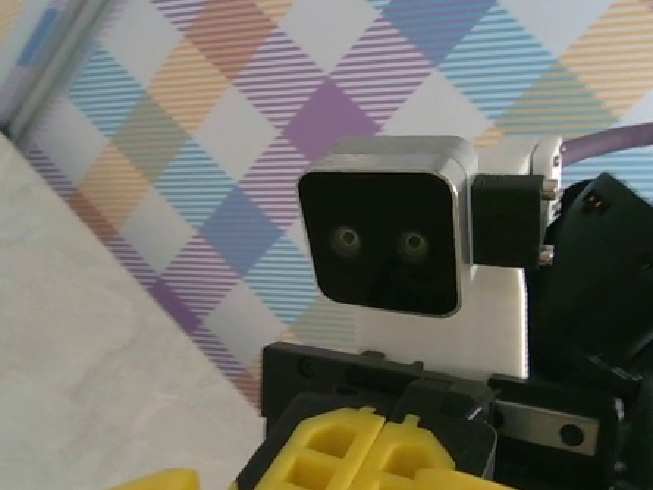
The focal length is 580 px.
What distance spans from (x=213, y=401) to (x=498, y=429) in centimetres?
54.3

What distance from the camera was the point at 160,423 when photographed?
57.1cm

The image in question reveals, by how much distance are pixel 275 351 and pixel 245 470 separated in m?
0.05

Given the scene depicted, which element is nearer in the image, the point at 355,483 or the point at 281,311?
the point at 355,483

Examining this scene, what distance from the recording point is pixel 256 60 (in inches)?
28.16

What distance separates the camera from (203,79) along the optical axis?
73.7 cm

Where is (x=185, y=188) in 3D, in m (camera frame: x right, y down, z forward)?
(-0.188, -0.074, 0.766)

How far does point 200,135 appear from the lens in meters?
0.75

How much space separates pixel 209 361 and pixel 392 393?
575 mm

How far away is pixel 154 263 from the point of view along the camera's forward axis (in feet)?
2.61

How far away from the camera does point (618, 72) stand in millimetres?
612

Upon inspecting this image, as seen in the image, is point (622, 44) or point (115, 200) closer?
point (622, 44)

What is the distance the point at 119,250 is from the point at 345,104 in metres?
0.38

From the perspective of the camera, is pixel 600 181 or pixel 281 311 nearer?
pixel 600 181

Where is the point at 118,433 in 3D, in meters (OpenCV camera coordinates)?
(-0.196, 0.177, 0.522)

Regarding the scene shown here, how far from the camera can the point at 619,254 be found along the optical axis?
0.651 ft

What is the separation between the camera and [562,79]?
2.057ft

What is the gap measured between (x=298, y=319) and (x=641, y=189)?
42.1 centimetres

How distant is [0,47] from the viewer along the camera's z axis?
699 millimetres

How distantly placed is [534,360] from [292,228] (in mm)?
540

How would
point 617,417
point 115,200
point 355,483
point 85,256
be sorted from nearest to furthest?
point 355,483
point 617,417
point 85,256
point 115,200

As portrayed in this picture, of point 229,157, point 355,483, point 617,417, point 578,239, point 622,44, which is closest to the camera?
point 355,483

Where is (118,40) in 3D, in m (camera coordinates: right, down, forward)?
(-0.274, -0.268, 0.759)
